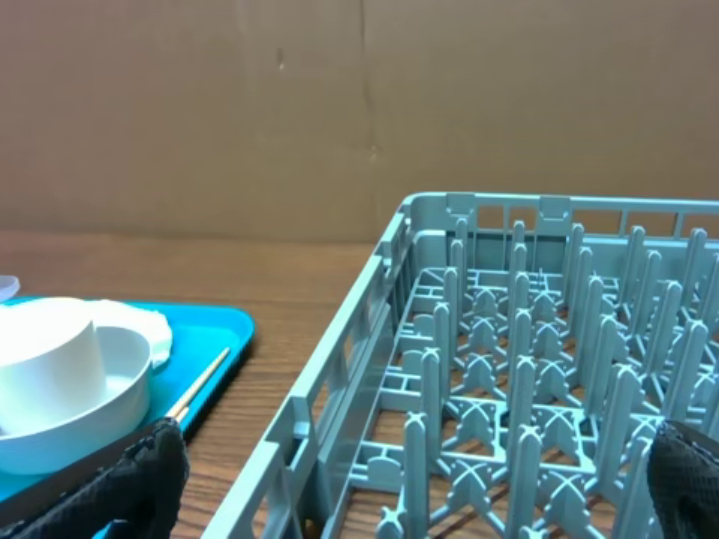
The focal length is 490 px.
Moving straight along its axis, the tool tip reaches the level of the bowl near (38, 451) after 14.2 cm.
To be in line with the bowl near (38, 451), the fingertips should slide 22.6 cm left.
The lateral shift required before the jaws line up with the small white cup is 23.1 cm left.
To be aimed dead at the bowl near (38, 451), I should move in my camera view down.
